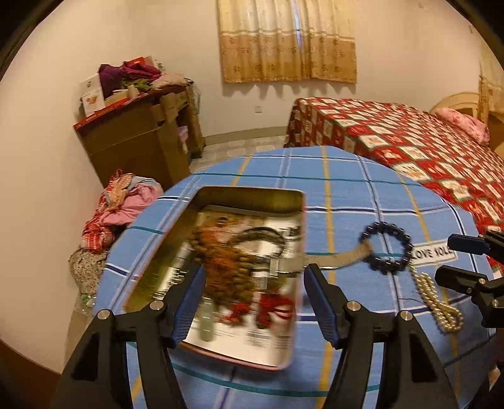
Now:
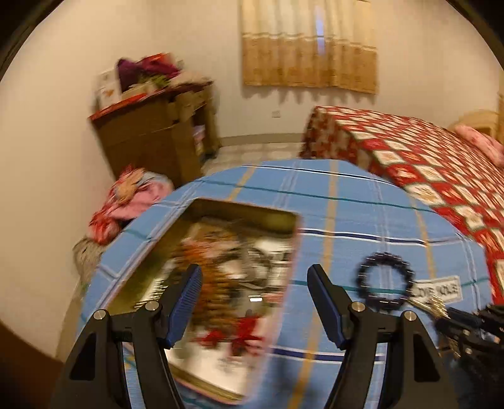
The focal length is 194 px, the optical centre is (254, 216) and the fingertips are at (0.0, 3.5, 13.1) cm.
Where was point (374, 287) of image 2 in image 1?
[376, 252]
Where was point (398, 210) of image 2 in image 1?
[388, 186]
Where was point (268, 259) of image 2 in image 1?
[279, 236]
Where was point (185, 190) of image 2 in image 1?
[185, 184]
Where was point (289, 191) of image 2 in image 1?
[286, 176]
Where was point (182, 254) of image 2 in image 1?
[198, 238]
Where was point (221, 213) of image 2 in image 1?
[226, 199]
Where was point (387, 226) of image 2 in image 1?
[380, 200]
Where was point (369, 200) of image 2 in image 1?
[361, 179]
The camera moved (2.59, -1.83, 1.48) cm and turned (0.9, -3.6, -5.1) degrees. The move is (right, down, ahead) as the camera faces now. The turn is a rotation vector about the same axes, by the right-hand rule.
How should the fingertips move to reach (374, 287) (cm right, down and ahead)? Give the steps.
Same point in image 1: (376, 252)
Lens distortion: too large to triangulate
Depth: about 17.9 cm
Right of the camera: about 13.7 cm
Down from the camera: about 8.0 cm
Offset = (right, down, depth) - fingertips = (13.7, 8.0, 17.9) - (0.0, 3.5, 13.1) = (13.7, 4.5, 4.8) cm
If I closed now, would that point be between the fingertips? no
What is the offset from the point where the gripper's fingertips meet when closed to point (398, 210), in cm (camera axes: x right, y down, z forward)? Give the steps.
Same point in image 1: (388, 186)
Lens distortion: noticeable, but triangulation still works here
With the camera's turn undone = (388, 186) rotated by (-0.9, 3.6, 5.1) degrees = (409, 201)
Disparity in x = 409 - 398 = 11 px
Pixels from centre = 409 - 254 = 155 px
Depth = (focal length * move right - pixels from centre * move ahead) / disparity = (194 * 2.59 - 155 * 1.48) / 11 = (502.46 - 229.4) / 11 = 273.06 / 11 = 24.8 cm
Right of the camera: about 23.0 cm
Down from the camera: about -1.0 cm
Offset = (right, down, depth) - fingertips = (23.0, -1.0, 24.8) - (0.0, 3.5, 13.1) = (23.0, -4.5, 11.7) cm
If I closed now, would that point be between the fingertips? no
